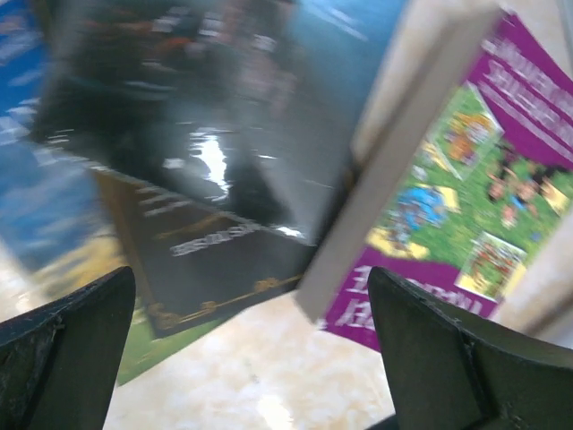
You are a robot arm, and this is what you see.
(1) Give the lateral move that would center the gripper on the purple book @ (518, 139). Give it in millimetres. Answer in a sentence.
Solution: The side offset from the fingertips to the purple book @ (518, 139) works out to 155 millimetres to the right.
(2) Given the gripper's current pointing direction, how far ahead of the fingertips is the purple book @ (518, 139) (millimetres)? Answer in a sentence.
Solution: The forward distance from the fingertips along the gripper's pointing direction to the purple book @ (518, 139) is 99 millimetres.
